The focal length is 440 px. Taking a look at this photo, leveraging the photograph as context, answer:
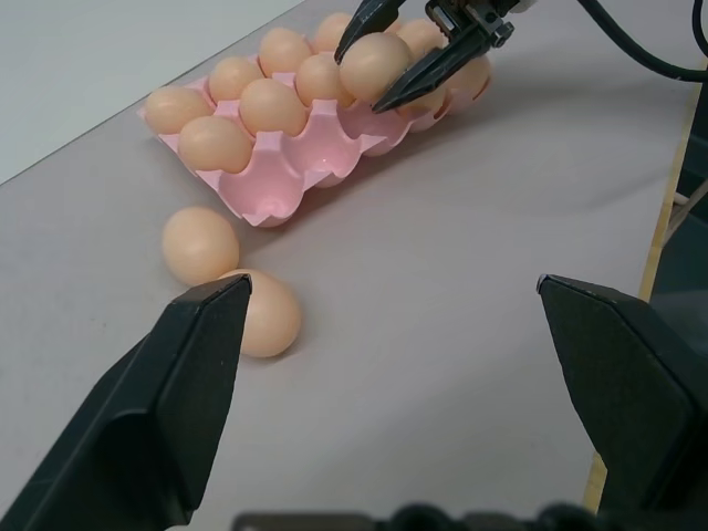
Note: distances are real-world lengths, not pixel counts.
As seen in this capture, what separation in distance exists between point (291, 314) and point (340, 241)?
0.071 m

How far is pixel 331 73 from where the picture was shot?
0.297 metres

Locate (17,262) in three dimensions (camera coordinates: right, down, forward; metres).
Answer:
(-0.202, -0.004, 0.255)

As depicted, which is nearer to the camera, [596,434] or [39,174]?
[596,434]

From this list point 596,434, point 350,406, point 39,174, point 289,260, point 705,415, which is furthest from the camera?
point 39,174

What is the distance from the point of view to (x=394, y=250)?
25.5 cm

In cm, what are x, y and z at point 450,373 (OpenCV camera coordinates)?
(4.6, 5.0, 20.6)

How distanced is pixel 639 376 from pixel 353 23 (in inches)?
10.48

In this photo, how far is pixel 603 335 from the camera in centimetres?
7.9

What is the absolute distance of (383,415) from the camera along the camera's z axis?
0.195 metres

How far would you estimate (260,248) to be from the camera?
10.22 inches

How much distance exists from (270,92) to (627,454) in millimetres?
277

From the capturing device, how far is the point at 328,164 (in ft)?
0.911

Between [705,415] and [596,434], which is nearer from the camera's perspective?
[705,415]

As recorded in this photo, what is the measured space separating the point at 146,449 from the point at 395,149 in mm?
280

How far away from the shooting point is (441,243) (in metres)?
0.257

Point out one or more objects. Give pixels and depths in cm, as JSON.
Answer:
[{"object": "egg", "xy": [374, 63], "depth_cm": 25.5}]

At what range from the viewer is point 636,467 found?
6.9 centimetres
